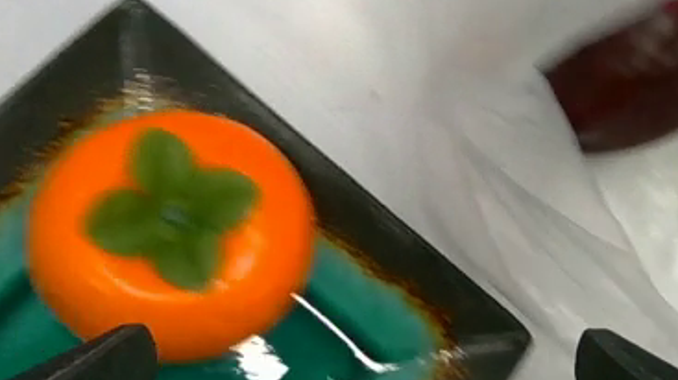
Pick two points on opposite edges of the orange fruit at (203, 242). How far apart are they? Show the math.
Actual size ≈ 8.6 cm
Edges: (36, 194), (310, 273)
Size in pixels = sqrt((310 - 36)^2 + (273 - 194)^2) = 285 px
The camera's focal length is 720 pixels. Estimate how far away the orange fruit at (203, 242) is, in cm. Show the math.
Depth = focal length * actual size / size in pixels = 720 * 8.6 / 285 = 21.7 cm
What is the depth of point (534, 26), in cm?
34.3
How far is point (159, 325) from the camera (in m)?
0.216
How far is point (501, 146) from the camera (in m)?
0.327
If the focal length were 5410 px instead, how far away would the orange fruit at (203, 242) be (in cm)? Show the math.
Depth = focal length * actual size / size in pixels = 5410 * 8.6 / 285 = 163.2 cm
